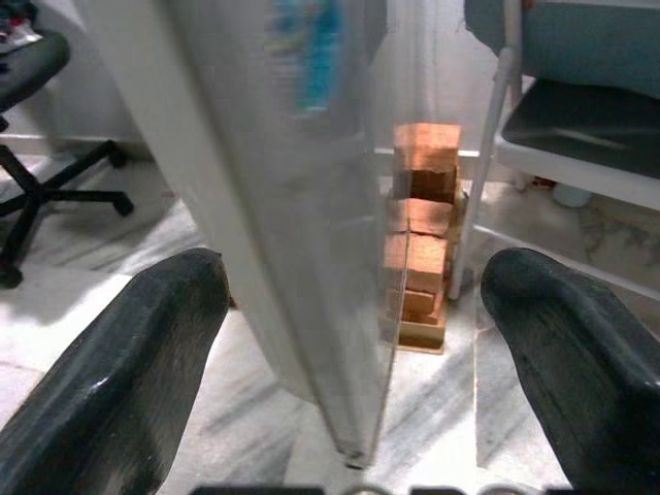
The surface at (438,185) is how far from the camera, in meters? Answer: The depth is 0.914 meters.
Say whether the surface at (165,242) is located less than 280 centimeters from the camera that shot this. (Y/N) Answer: Y
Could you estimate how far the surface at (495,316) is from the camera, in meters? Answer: Estimated at 0.098 meters.
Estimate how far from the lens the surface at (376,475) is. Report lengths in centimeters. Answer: Around 71.2 centimeters.
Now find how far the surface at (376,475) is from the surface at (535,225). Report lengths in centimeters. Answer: Best guess: 66.6 centimeters.
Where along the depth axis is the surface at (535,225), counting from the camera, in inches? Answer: It's about 39.2 inches away.
